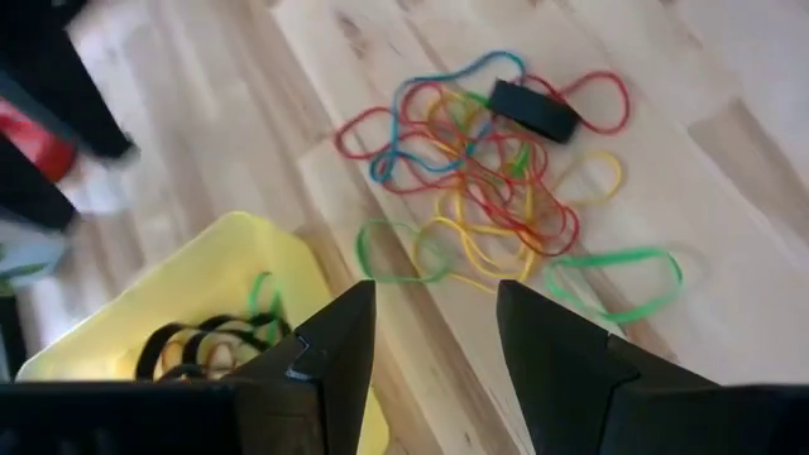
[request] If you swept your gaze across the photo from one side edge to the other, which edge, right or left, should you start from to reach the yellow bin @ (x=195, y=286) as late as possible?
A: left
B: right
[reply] B
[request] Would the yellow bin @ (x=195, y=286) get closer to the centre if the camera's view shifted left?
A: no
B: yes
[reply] B
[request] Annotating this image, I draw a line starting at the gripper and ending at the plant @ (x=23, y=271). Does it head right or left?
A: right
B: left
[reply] B
